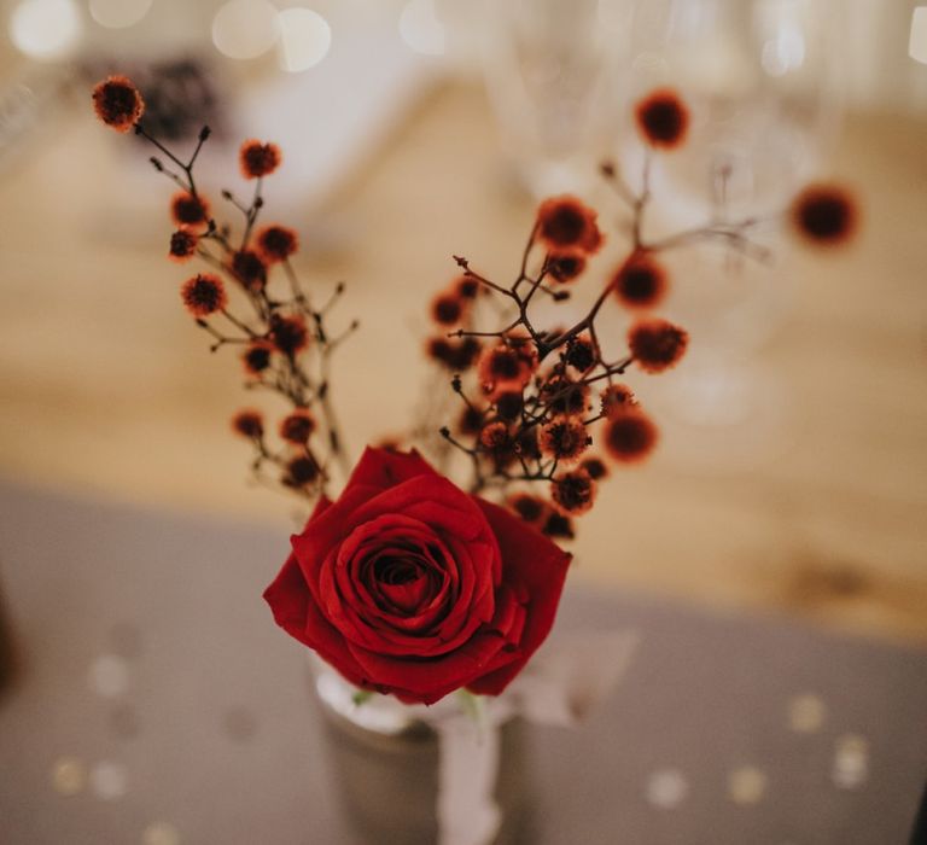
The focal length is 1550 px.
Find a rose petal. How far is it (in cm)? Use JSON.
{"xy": [528, 581], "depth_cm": 33.9}
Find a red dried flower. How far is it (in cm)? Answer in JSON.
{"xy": [825, 214], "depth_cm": 34.2}
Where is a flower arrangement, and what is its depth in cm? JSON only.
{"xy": [516, 414], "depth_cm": 33.7}
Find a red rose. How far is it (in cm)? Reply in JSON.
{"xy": [419, 583], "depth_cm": 32.8}
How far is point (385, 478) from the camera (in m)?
0.346
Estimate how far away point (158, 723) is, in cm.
45.7
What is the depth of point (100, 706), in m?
0.462
